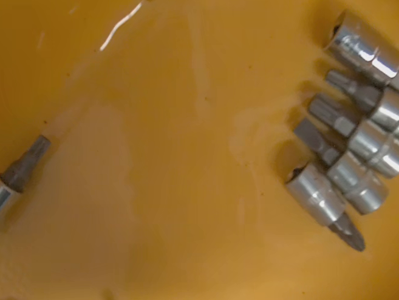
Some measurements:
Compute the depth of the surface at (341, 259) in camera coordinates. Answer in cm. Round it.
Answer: 14 centimetres
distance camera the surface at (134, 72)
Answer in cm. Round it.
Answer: 13 centimetres
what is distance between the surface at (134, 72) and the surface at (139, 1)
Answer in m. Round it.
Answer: 0.02 metres
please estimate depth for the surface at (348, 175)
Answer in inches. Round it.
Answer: 5 inches
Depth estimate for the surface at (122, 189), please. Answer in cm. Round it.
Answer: 13 centimetres
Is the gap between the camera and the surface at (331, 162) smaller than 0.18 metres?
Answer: yes
